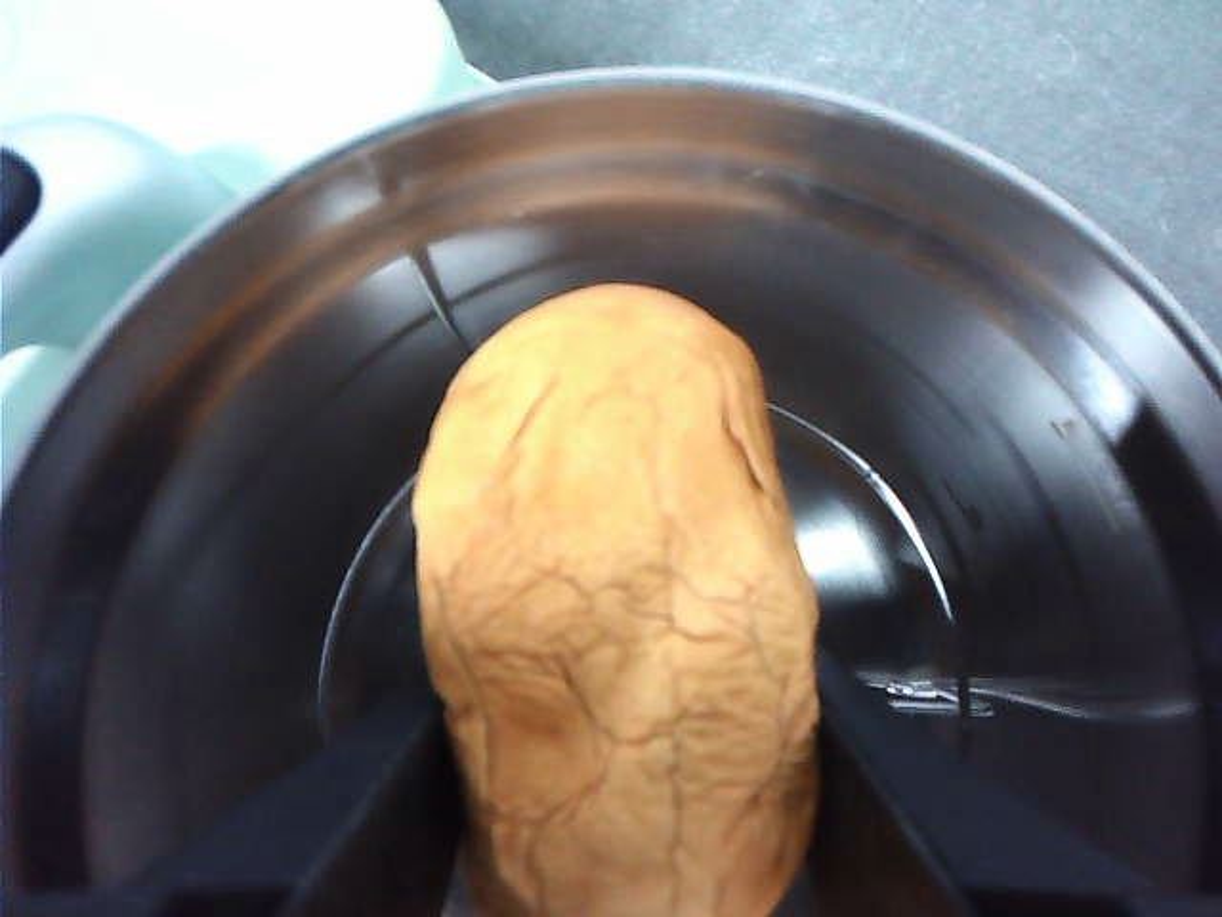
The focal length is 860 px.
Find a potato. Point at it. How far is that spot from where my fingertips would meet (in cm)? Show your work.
Where the fingertips would meet: pixel (633, 662), depth ≈ 12.3 cm
Potato: pixel (611, 612), depth ≈ 8.2 cm
Ahead = object depth − fingertip depth = 8.2 − 12.3 = -4.1 cm
Right of the fingertips ≈ -0.2 cm
Down from the fingertips ≈ -1.5 cm
Total distance = √(ahead² + right² + down²) = √((-4.1)² + (-0.2)² + (-1.5)²) = 4.4 cm
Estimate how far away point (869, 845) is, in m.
0.08
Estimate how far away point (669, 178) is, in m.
0.11
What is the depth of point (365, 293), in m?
0.12
